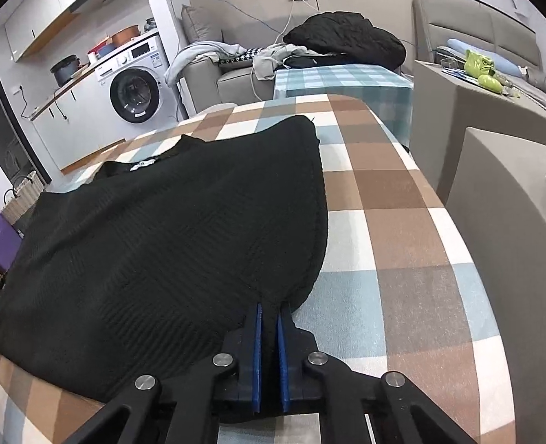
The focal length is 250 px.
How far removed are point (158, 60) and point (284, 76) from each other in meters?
1.12

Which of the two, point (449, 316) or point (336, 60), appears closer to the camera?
point (449, 316)

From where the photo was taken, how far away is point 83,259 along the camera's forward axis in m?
0.21

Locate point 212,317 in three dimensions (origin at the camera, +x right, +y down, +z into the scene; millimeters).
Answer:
(-38, 59, 144)

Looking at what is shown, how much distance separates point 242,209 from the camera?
210mm

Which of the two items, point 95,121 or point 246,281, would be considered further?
point 95,121

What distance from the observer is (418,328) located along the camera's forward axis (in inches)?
4.87

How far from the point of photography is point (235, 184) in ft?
0.78

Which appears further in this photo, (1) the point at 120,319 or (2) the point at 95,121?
(2) the point at 95,121

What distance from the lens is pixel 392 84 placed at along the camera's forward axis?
0.82 metres

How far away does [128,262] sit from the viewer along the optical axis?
0.617 ft

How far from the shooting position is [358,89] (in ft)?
2.70

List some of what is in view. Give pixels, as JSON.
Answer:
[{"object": "grey cabinet", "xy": [507, 229]}]

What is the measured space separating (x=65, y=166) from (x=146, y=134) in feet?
8.58

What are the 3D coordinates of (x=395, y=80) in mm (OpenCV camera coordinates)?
(539, -645, 878)

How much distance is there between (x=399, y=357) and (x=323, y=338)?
48 millimetres

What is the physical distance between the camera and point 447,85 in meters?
0.42
